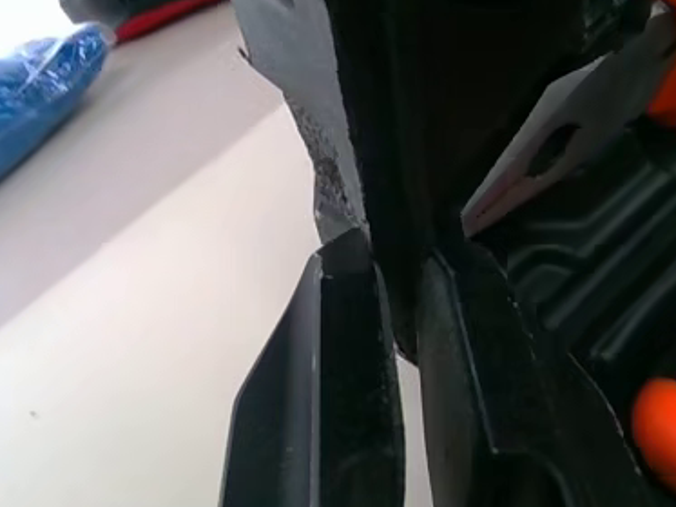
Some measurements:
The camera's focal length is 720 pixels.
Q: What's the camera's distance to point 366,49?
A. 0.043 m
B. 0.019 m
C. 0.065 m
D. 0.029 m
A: C. 0.065 m
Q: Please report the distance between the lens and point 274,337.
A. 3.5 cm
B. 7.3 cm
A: B. 7.3 cm
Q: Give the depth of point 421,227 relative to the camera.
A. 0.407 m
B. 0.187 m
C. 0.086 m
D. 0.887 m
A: C. 0.086 m
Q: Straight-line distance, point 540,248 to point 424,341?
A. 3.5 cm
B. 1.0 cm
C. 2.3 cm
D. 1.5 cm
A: A. 3.5 cm
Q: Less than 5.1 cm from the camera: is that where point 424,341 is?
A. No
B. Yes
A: A. No
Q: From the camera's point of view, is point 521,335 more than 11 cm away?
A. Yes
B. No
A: B. No
